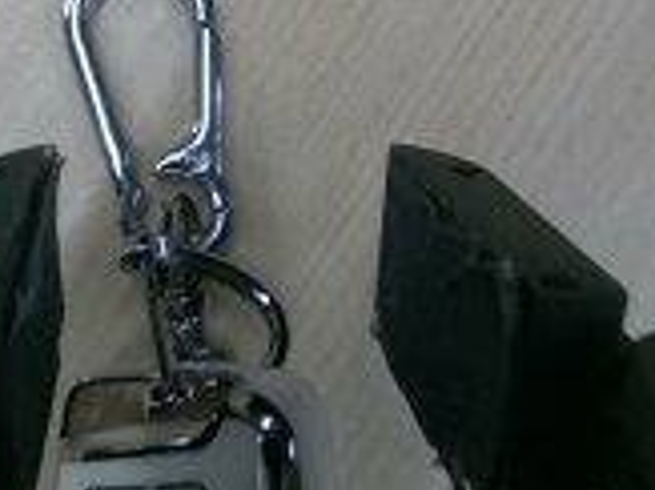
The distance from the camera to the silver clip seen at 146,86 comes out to 12.6 cm.
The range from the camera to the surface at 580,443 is 7.9 cm.
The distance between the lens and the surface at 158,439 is 10.6 cm.
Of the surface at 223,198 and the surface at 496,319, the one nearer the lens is the surface at 496,319.
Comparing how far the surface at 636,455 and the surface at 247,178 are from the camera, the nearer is the surface at 636,455.
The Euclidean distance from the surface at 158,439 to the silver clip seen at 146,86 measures 5.1 cm.
